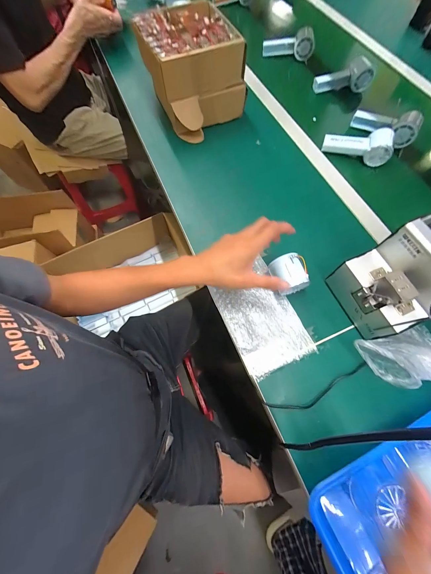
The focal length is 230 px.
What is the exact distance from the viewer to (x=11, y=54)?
63.8 cm

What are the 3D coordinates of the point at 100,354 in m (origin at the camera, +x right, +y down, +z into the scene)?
(-0.158, 0.093, 0.312)

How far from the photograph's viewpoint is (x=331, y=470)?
1.000ft

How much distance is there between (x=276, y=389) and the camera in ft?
1.18

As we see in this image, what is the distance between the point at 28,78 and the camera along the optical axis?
617mm

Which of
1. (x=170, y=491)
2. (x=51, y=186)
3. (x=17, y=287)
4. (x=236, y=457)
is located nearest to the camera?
(x=17, y=287)

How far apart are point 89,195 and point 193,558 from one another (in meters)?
1.77

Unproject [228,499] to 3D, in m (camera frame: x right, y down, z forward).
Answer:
(0.028, 0.476, 0.504)

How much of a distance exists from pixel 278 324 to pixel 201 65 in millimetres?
544

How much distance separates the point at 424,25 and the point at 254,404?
145.3 centimetres

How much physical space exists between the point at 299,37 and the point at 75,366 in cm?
97.4

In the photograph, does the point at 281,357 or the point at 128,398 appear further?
the point at 281,357

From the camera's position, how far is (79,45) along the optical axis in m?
0.65

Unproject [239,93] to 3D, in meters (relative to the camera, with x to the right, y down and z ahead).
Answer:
(0.058, -0.460, 0.537)

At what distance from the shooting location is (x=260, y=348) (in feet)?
1.25

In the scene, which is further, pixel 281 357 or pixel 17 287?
pixel 281 357

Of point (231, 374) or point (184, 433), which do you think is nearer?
point (184, 433)

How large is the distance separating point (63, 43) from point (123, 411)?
3.219 feet

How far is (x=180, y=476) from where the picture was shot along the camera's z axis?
0.48 m

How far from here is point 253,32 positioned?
94.5 centimetres

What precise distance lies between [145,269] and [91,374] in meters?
0.16

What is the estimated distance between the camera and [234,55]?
18.38 inches

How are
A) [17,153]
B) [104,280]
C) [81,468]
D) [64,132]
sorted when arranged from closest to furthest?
[81,468] < [104,280] < [64,132] < [17,153]
